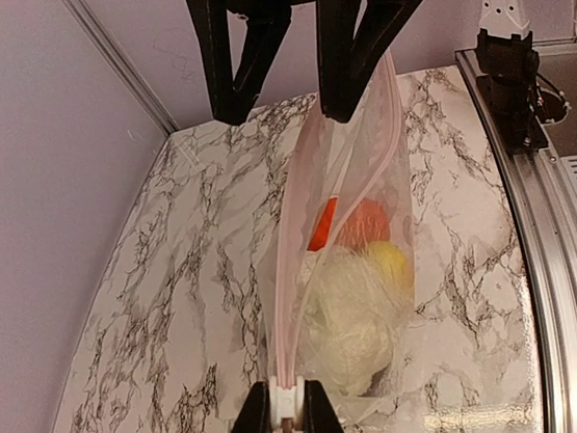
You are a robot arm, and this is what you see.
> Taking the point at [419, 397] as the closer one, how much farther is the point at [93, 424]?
11.8 centimeters
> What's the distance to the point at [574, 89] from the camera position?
43.9 centimeters
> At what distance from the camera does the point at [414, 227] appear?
43.1 centimeters
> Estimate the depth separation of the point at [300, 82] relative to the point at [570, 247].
41.0 centimeters
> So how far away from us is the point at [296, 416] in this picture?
8.1 centimeters
